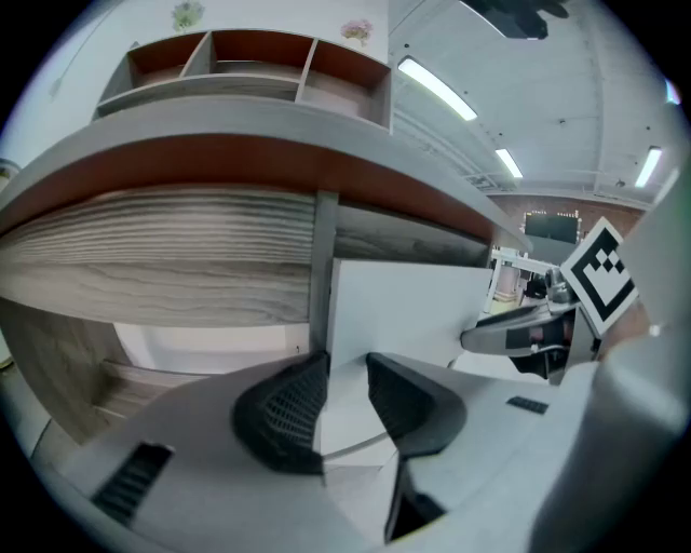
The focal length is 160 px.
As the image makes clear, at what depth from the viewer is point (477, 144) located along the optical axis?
189.5 centimetres

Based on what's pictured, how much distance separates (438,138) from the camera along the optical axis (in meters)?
2.060

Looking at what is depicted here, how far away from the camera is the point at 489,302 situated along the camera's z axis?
1557 millimetres

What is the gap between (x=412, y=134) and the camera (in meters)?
2.123

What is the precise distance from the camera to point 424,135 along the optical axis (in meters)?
2.065

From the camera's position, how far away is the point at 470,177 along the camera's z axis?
115.84 inches

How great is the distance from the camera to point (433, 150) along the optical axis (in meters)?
2.485

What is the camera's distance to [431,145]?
7.567ft
